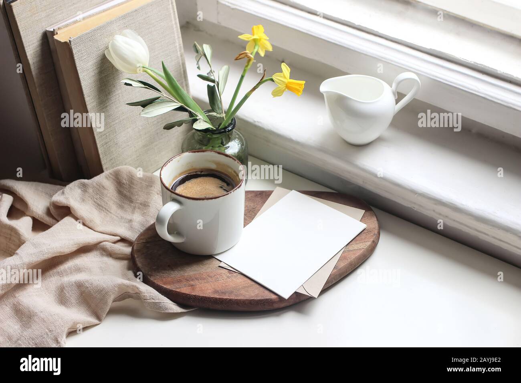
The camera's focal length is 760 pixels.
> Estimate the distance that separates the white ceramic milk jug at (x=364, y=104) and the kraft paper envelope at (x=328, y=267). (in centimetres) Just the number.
18
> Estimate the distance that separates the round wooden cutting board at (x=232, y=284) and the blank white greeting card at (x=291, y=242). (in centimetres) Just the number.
9
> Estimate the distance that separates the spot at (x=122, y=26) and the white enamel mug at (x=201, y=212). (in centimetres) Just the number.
22
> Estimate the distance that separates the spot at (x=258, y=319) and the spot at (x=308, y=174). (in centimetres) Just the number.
23
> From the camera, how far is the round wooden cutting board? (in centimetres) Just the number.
75
